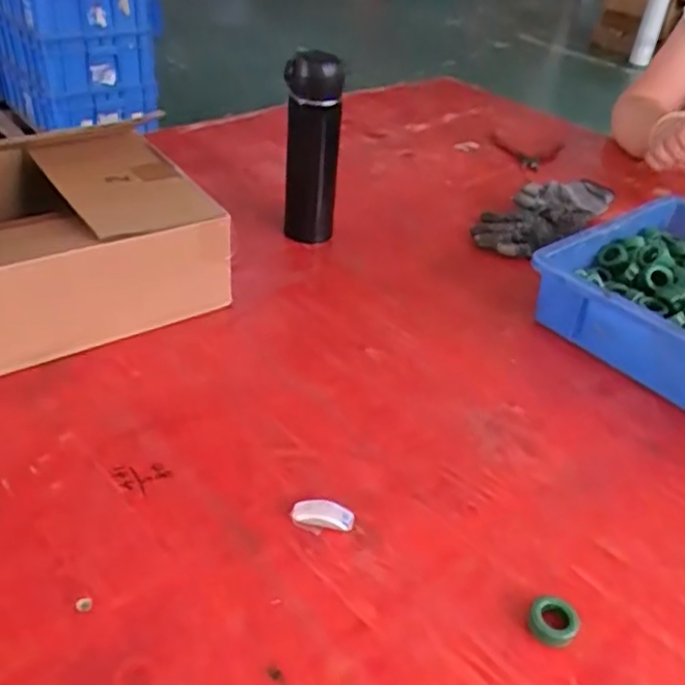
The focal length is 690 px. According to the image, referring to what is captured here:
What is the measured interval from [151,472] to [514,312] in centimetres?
43.2

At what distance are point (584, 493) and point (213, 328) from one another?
1.255 ft

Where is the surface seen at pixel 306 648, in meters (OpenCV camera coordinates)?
(-0.023, 0.193, 0.437)

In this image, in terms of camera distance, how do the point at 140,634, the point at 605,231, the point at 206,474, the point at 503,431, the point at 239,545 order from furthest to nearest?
the point at 605,231
the point at 503,431
the point at 206,474
the point at 239,545
the point at 140,634

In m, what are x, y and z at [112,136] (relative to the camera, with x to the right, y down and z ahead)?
(-0.258, -0.231, 0.775)

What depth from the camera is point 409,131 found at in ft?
3.83

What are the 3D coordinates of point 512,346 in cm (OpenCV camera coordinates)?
(17.5, 0.4, 71.4)

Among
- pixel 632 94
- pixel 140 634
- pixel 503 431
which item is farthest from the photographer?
pixel 632 94

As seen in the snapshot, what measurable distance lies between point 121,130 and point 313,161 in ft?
0.72

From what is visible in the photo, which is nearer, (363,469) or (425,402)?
(363,469)

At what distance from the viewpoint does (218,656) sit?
42.5 centimetres

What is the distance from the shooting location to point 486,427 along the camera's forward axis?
0.61 m

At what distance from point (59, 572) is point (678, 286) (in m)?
0.62

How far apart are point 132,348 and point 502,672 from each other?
430 mm

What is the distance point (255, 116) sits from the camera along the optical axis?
1126 millimetres

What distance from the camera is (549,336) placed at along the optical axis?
2.407 ft

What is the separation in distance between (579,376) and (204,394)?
0.36 metres

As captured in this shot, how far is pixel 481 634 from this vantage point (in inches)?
17.71

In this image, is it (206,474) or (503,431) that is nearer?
(206,474)

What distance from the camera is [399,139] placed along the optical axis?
3.803ft

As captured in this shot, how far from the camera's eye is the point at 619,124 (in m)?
1.21

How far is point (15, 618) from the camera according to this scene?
0.44 meters

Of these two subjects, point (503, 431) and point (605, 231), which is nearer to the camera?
point (503, 431)
